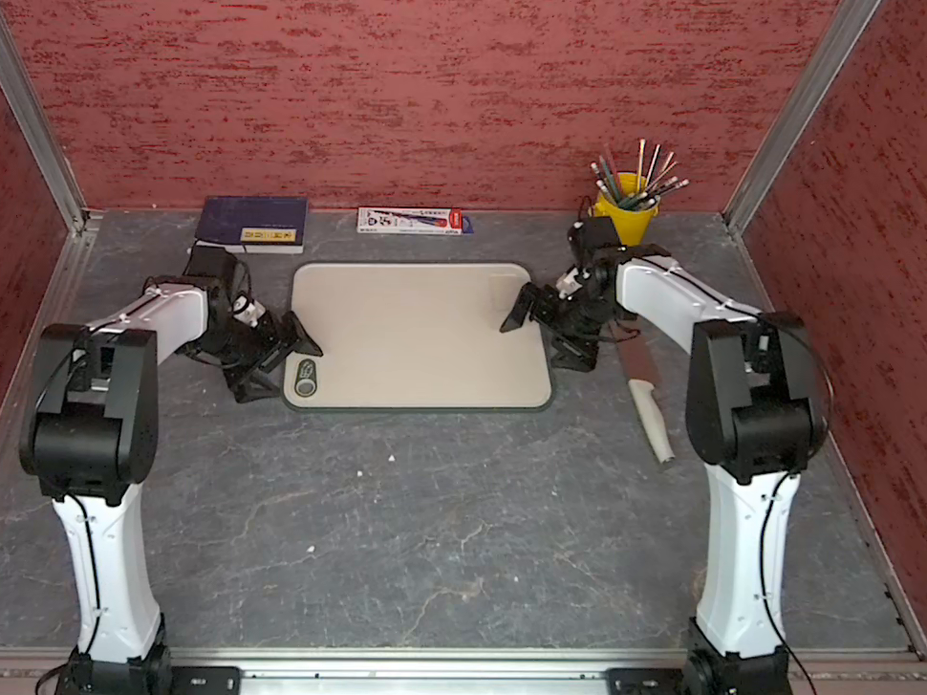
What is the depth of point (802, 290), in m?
1.093
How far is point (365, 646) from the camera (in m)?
0.794
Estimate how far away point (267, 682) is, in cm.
77.9
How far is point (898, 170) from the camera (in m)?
0.893
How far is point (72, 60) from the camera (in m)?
1.035
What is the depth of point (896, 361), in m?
0.895
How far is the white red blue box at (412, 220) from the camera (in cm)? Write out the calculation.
Real size ~ 21.1 cm
Endpoints: (353, 220), (472, 220)
Apparent size = 472 - 353 = 119 px
Focal length ~ 690 px
Distance = focal length * real size / apparent size = 690 * 21.1 / 119 = 122.3 cm
